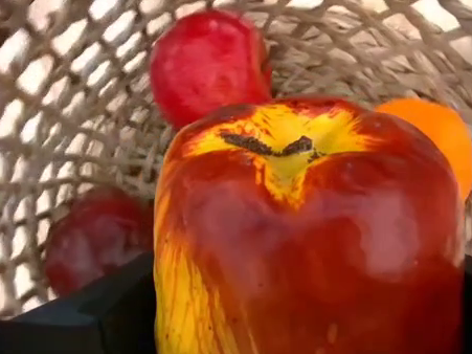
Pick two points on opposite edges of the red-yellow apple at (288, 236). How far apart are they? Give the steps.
Real size: about 6.7 cm
Endpoints: (154, 236), (462, 236)
Size in the image = 462 - 154 = 308 px
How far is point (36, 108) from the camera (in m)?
0.186
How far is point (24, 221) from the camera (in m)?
0.201
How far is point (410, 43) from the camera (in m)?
0.202
